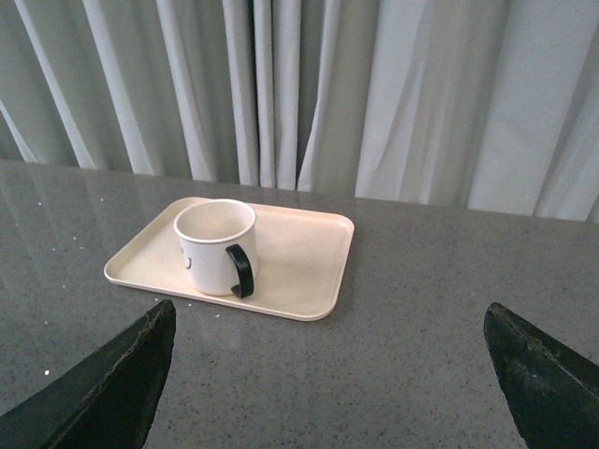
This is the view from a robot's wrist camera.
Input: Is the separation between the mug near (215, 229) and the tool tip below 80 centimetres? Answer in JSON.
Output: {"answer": true}
